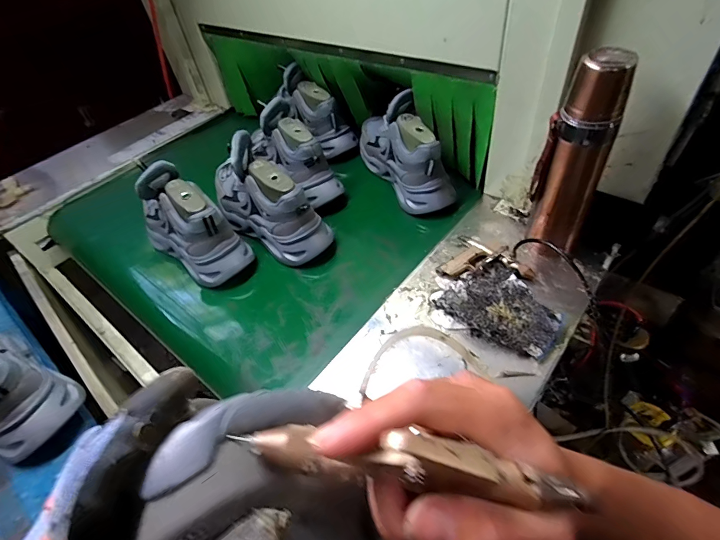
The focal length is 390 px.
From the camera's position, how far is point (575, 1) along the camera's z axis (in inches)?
17.57

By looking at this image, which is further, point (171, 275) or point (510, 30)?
point (171, 275)

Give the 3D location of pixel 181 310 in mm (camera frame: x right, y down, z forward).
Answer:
(-318, 72, 691)

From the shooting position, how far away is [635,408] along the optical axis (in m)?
0.871

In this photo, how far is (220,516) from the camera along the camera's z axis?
5.71 inches

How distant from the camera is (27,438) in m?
0.477

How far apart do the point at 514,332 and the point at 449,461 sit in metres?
0.414

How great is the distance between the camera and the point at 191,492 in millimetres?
146

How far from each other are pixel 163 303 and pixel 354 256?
364 millimetres

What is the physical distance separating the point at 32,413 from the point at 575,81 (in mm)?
766

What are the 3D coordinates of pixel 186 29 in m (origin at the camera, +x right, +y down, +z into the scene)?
(-0.461, -0.638, 1.029)

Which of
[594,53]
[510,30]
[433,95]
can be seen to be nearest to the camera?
[594,53]

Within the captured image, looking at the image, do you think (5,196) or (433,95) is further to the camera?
(5,196)

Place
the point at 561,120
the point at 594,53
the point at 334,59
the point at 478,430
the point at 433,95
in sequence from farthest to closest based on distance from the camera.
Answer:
the point at 334,59, the point at 433,95, the point at 561,120, the point at 594,53, the point at 478,430

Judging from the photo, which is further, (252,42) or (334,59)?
(252,42)

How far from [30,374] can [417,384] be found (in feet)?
1.909

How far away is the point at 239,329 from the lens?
61.0 cm

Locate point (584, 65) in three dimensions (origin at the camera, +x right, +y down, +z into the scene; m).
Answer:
(0.243, -0.222, 0.421)

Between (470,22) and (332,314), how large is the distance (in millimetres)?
477

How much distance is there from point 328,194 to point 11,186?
2.685ft

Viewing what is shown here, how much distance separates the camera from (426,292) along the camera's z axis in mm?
590

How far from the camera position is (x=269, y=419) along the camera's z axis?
0.177 m

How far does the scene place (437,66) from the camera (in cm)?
64.7
